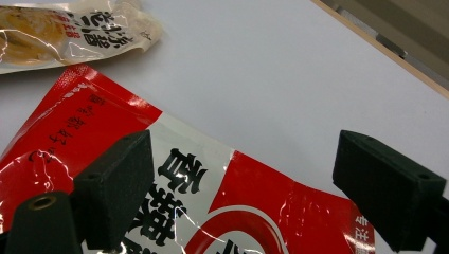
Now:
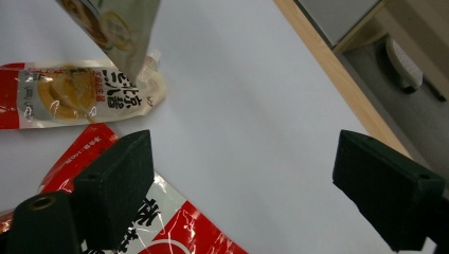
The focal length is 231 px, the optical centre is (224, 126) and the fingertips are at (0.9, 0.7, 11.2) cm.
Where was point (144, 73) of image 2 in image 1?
[126, 10]
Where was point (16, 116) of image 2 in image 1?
out of view
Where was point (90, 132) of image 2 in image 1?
[68, 79]
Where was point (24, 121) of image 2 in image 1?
out of view
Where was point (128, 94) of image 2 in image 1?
[112, 34]
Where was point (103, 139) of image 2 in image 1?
[91, 84]
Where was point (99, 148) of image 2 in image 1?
[88, 95]
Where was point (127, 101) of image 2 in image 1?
[113, 40]
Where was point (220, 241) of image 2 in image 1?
[293, 190]
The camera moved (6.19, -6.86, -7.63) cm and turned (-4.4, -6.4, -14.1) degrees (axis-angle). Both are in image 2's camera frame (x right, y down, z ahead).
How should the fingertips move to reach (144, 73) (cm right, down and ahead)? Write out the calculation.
Match in image 1: (126, 10)
Lens distortion: small
Corrected for the turn = (126, 10) rotated by (4.4, 6.4, 14.1) degrees = (184, -26)
Disparity in y = -26 - 73 = -99 px
Pixels from centre = -26 - 126 = -152 px
Depth = (focal length * move down - pixels from centre * move ahead) / disparity = (231 * (-6.86) - (-152) * (-7.63)) / (-99) = (-1584.66 - 1159.76) / (-99) = -2744.42 / (-99) = 27.7 cm
Right of the camera = (x - centre x) * depth / focal length = (144 - 224) * 27.7 / 231 = -9.6 cm
Down from the camera = (y - centre y) * depth / focal length = (73 - 126) * 27.7 / 231 = -6.4 cm
From the fingertips = (right, down, depth) - fingertips = (-9.6, -6.4, 27.7) - (0.9, 0.7, 11.2) = (-10.5, -7.1, 16.5) cm
Would closing now pinch that exact spot? no
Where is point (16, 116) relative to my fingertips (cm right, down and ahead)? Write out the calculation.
Match in image 1: out of view, so can't triangulate
Depth by eye ~ 20.4 cm
Right of the camera = (x - centre x) * depth / focal length = (16 - 224) * 20.4 / 231 = -18.4 cm
Down from the camera = (y - centre y) * depth / focal length = (116 - 126) * 20.4 / 231 = -0.9 cm
From the fingertips = (right, down, depth) - fingertips = (-18.4, -0.9, 20.4) - (0.9, 0.7, 11.2) = (-19.3, -1.6, 9.2) cm
Would closing now pinch that exact spot? no
